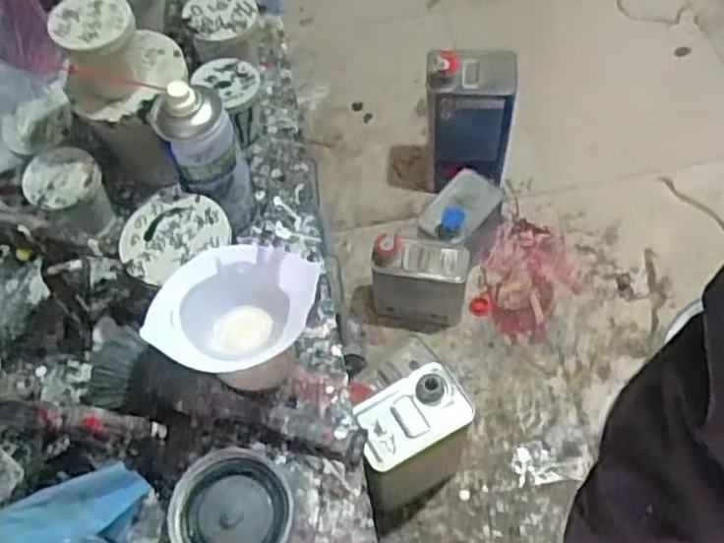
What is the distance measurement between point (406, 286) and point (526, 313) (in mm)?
239

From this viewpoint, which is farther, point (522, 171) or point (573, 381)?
point (522, 171)

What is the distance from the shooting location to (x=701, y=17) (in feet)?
5.19

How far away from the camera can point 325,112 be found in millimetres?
1578

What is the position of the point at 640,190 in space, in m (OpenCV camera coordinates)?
(0.559, -0.163, 1.460)

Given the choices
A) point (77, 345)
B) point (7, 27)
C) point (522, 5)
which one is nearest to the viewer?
point (77, 345)

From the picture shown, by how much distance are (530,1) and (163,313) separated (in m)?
1.36

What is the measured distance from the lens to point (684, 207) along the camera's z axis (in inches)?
56.68

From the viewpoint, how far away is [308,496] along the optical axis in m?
0.59

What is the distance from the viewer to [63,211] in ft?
2.22

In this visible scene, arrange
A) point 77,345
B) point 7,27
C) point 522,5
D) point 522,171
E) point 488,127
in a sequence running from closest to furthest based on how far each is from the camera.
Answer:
point 77,345 → point 7,27 → point 488,127 → point 522,171 → point 522,5

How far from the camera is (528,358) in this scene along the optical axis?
52.74 inches

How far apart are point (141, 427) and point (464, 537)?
805 mm

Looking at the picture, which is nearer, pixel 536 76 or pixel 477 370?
pixel 477 370

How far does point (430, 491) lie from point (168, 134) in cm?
85.7

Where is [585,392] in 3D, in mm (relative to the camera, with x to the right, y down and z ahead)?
(399, 215, 1298)

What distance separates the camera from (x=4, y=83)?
2.430ft

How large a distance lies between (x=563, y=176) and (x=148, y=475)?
1101 mm

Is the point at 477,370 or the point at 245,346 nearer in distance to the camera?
the point at 245,346

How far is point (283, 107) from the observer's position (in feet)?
2.60

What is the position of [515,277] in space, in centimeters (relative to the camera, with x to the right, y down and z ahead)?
(29.5, 1.2, 139.9)

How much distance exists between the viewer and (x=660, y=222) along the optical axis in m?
1.43

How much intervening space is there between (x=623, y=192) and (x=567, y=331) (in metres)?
0.32
